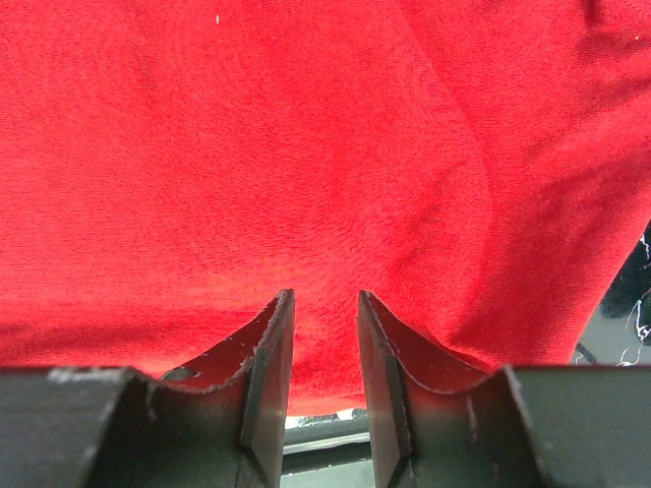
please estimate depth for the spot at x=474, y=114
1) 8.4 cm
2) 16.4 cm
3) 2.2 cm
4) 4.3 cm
2
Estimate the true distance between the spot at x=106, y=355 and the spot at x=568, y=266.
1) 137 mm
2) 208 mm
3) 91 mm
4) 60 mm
2
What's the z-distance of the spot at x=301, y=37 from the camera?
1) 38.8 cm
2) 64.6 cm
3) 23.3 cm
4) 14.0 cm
4
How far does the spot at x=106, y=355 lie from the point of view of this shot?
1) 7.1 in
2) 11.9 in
1
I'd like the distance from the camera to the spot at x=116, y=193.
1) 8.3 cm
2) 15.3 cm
2
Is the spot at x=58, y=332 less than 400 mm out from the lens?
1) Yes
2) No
1
